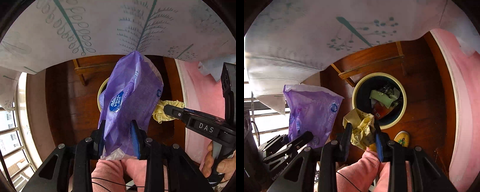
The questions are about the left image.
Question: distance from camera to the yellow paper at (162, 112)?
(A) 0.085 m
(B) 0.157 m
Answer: B

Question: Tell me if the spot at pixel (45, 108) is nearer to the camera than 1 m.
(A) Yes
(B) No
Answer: A

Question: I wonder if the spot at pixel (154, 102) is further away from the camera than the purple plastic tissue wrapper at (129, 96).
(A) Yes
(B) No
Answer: A

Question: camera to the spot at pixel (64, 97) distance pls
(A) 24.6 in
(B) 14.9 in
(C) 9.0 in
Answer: A

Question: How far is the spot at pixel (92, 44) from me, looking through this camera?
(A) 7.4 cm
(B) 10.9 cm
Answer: B

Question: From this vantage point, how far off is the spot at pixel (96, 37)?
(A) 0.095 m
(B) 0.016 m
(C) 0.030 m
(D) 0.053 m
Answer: A

